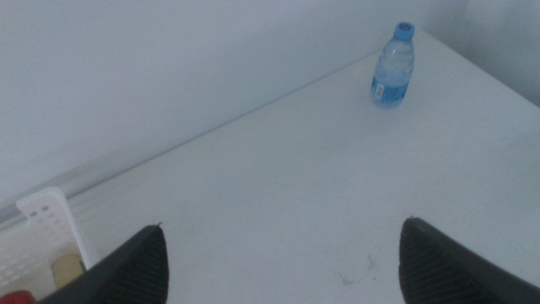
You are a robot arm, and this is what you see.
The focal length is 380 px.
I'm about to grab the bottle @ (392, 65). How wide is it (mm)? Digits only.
64
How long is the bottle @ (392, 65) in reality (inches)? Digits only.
6.1
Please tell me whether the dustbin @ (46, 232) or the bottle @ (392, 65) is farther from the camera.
bottle
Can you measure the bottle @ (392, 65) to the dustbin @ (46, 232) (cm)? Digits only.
60.2
